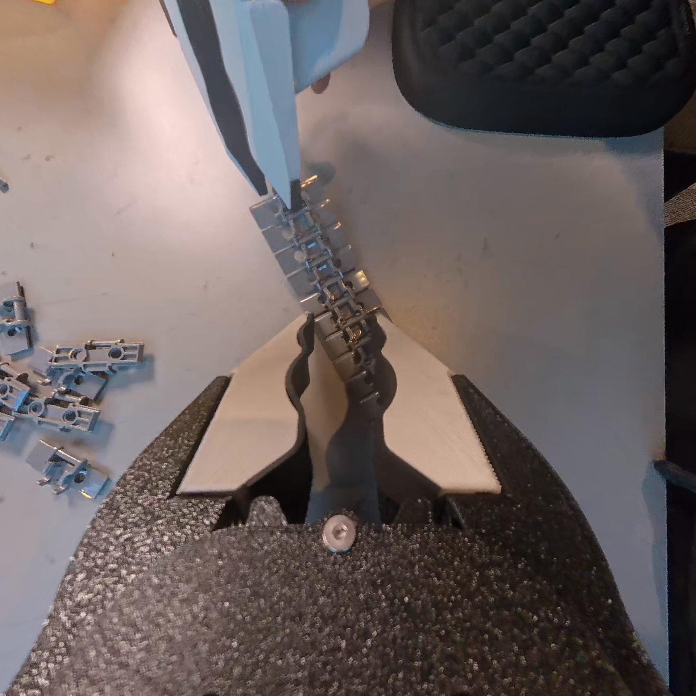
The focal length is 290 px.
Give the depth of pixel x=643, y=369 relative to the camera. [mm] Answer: 157 mm
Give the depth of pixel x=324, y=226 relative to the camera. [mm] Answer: 164 mm
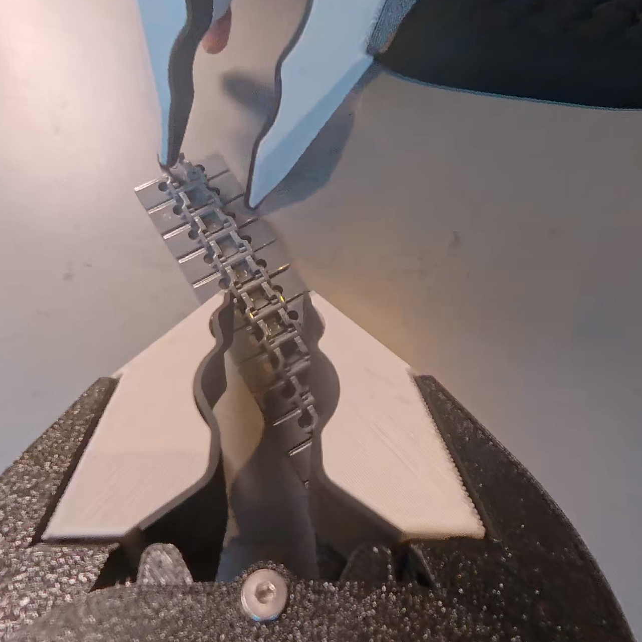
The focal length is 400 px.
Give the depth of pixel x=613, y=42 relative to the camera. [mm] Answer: 199 mm
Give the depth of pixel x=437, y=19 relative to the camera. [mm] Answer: 186 mm
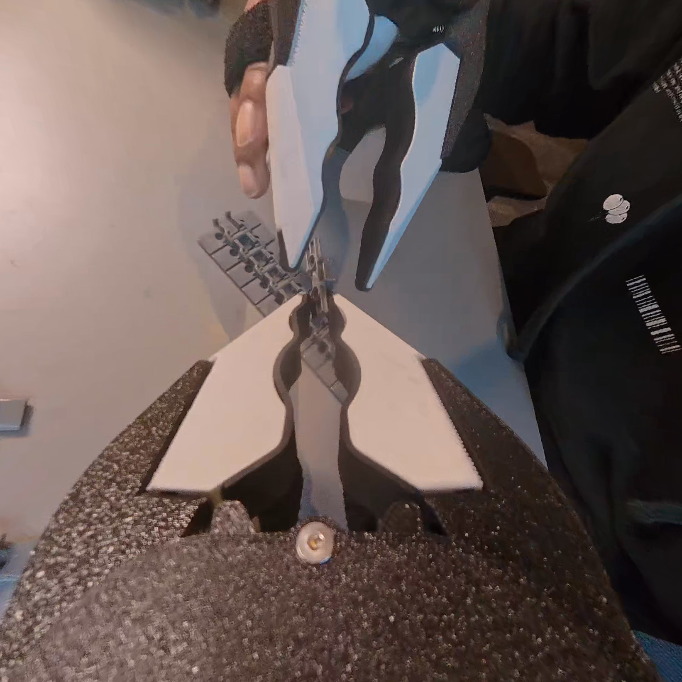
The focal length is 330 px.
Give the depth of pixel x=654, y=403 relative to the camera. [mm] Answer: 196 mm
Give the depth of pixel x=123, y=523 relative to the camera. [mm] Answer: 57 mm
